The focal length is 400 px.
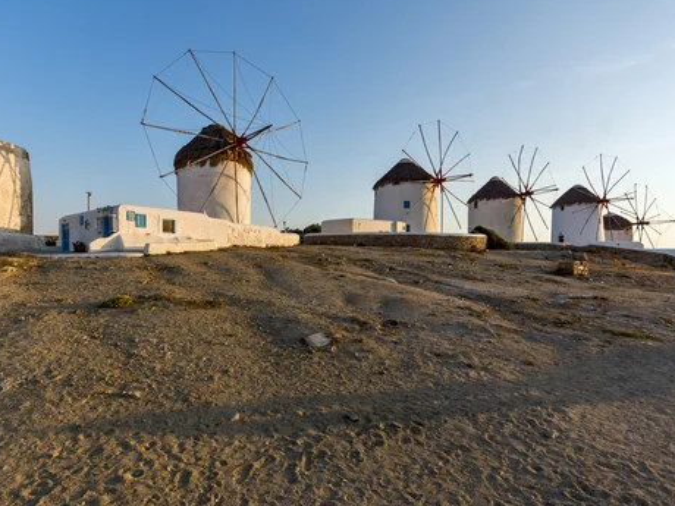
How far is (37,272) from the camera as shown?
364 inches

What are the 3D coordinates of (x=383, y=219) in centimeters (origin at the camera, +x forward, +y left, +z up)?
(3314, -362, 271)

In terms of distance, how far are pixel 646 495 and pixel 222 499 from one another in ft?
8.52

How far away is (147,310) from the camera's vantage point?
6.16m

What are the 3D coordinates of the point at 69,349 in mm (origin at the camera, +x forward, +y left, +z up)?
(4394, 3076, -1112)

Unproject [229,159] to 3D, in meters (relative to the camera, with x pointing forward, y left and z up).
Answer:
(20.82, 5.69, 4.90)

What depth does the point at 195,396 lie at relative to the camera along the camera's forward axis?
355 cm

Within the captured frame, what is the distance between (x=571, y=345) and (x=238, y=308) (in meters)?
5.04

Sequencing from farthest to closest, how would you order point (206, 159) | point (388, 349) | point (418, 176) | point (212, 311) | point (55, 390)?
1. point (418, 176)
2. point (206, 159)
3. point (212, 311)
4. point (388, 349)
5. point (55, 390)

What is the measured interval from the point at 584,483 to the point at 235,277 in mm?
8016

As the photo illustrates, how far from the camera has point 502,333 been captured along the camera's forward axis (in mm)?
6234

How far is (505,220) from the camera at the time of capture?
123ft

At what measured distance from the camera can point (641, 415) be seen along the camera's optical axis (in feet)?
12.6

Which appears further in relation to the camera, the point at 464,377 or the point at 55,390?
the point at 464,377

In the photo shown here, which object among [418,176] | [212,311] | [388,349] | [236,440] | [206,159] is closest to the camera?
[236,440]

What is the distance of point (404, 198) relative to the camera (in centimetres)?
3243

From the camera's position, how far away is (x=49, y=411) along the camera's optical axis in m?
3.12

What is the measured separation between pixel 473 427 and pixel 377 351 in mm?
1794

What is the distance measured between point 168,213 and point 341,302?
10932mm

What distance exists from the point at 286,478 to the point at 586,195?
1728 inches

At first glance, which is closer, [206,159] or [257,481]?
[257,481]

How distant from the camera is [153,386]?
368 centimetres

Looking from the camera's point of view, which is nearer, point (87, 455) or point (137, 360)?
point (87, 455)
